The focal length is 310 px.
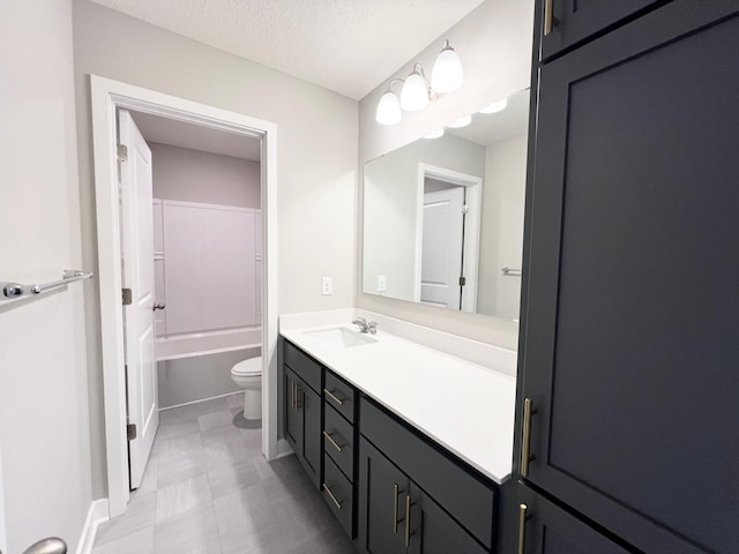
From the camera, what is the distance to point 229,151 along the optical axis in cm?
319

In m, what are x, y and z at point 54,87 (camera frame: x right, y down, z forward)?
(-1.19, -0.72, 1.15)

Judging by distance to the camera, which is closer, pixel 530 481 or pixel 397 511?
pixel 530 481

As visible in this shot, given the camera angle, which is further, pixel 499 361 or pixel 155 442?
pixel 155 442

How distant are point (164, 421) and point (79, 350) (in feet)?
4.56

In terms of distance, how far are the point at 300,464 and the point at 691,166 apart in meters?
2.23

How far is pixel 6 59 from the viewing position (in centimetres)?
84

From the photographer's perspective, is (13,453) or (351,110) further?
(351,110)

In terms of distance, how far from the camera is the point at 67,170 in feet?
4.31

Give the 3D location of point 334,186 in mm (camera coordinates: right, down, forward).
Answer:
(-248, -638, 2154)

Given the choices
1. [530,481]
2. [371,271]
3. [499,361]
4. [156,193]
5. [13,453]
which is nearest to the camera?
[530,481]

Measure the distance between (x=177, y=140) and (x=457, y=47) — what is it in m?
2.66

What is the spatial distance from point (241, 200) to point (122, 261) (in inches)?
78.6

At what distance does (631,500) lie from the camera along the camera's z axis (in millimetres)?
533

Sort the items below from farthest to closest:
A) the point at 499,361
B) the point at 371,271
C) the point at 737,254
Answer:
the point at 371,271 → the point at 499,361 → the point at 737,254

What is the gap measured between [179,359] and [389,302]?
206cm

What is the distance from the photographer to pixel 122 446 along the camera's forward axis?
1.60 metres

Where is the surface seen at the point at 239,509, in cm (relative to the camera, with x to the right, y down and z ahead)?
(-69, 123, 161)

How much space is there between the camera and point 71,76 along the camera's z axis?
1.35 m

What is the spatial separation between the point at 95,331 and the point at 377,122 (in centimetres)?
199

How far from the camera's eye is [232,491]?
1.74 metres

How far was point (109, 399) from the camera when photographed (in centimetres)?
154

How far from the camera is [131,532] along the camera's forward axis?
4.84ft
